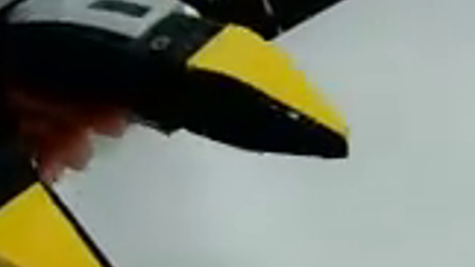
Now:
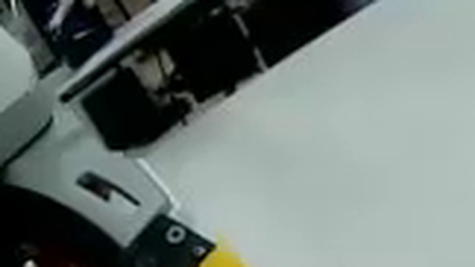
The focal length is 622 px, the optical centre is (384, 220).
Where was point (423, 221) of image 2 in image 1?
[428, 170]
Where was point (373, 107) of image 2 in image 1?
[387, 65]
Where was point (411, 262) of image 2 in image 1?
[413, 208]
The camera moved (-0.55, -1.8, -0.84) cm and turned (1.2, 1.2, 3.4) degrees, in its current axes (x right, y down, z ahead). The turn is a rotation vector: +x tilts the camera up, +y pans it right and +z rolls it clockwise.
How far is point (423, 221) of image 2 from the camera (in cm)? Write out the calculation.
In image 1: (428, 170)
Lens distortion: small
Corrected for the turn = (428, 170) rotated by (-1.2, -1.2, -3.4) degrees = (412, 181)
Parallax in y = 181 - 221 = -40 px
Pixels from centre = 181 - 220 = -39 px
Depth = (focal length * move down - pixels from centre * move ahead) / parallax = (622 * (-1.8) - (-39) * (-0.84)) / (-40) = (-1119.6 - 32.76) / (-40) = -1152.36 / (-40) = 28.8 cm
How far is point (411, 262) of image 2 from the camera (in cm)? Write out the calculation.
In image 1: (413, 208)
Lens distortion: small
Corrected for the turn = (413, 208) rotated by (-1.2, -1.2, -3.4) degrees = (400, 220)
Parallax in y = 220 - 262 = -42 px
Pixels from centre = 220 - 220 = 0 px
Depth = (focal length * move down - pixels from centre * move ahead) / parallax = (622 * (-1.8) - 0 * (-0.84)) / (-42) = (-1119.6 - 0) / (-42) = -1119.6 / (-42) = 26.7 cm
